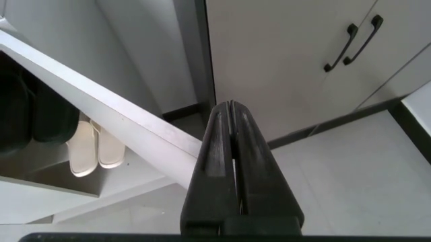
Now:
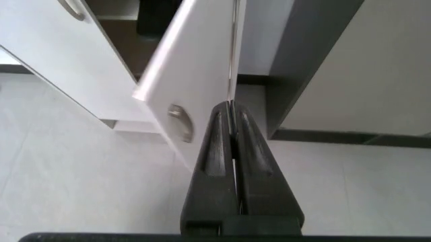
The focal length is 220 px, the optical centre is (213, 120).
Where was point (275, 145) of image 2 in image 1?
hidden
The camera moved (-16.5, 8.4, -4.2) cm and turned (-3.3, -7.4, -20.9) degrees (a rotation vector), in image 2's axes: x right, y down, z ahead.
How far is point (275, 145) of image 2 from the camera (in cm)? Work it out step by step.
In image 1: hidden, so can't triangulate
Estimated depth ≈ 103.0 cm
